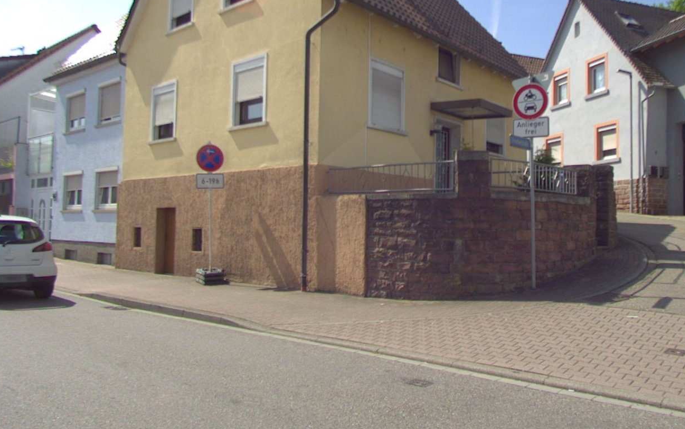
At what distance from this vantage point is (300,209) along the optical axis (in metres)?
10.9

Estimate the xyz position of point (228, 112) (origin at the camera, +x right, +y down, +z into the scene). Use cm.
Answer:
(-249, -221, 1264)

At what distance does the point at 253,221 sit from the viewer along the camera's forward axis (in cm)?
1193

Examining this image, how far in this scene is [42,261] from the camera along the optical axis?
31.4ft

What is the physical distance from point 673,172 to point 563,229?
1319cm

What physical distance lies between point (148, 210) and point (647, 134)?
55.6 ft

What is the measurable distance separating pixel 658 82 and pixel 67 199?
2101 centimetres

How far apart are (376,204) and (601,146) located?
52.8 ft

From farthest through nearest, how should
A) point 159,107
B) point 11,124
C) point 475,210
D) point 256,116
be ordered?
point 11,124, point 159,107, point 256,116, point 475,210

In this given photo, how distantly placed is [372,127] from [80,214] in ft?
38.2

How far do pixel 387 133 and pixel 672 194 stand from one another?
13341 millimetres

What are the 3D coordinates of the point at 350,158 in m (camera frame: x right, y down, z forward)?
(0.18, -1.09, 11.17)

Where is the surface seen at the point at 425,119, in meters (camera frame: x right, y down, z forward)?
(2.00, -2.19, 13.09)

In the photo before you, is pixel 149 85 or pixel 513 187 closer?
pixel 513 187

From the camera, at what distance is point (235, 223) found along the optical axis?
12.4 m

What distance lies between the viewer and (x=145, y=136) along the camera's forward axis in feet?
50.4

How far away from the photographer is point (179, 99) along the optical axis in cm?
1428

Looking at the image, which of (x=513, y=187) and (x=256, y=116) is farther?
(x=256, y=116)

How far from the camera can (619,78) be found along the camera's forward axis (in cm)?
2076

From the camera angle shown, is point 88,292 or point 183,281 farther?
point 183,281

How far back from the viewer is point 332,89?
10803 mm

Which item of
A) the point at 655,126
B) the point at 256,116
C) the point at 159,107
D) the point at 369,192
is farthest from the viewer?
the point at 655,126

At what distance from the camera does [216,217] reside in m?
12.7
